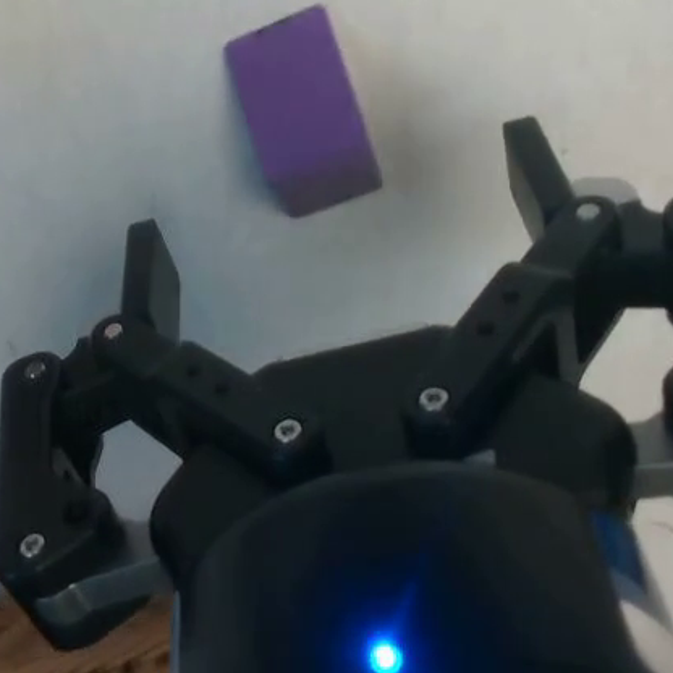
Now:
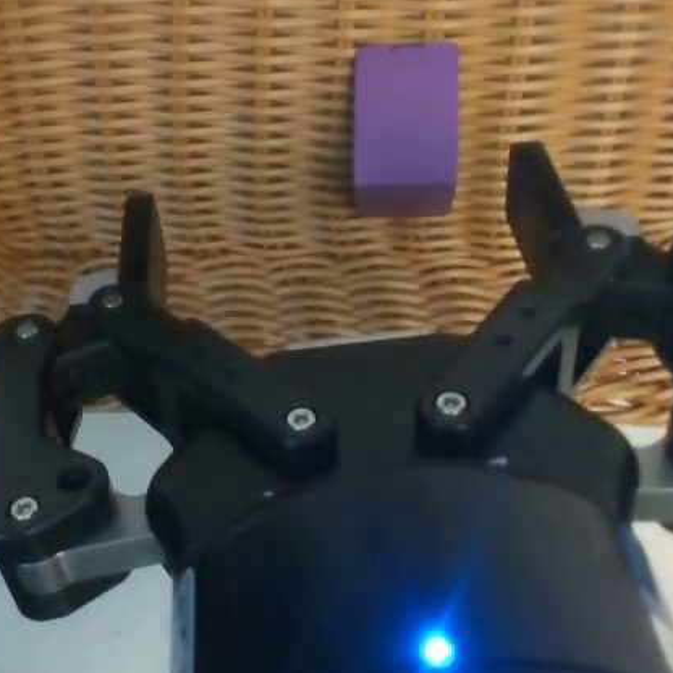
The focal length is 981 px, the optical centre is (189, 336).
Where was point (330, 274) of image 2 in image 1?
out of view
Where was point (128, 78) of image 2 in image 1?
out of view
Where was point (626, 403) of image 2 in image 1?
out of view
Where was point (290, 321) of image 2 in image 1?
out of view
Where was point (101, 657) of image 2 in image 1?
out of view
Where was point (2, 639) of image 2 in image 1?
out of view
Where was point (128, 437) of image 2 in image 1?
out of view
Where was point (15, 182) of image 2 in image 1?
out of view
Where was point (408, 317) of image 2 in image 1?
out of view
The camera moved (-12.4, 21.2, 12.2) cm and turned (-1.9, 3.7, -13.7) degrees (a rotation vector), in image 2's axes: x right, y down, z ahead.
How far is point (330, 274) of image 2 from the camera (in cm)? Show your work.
Match in image 1: out of view, so can't triangulate
Depth ≈ 33.9 cm
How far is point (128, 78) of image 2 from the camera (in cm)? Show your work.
Match in image 1: out of view, so can't triangulate
Depth ≈ 30.8 cm
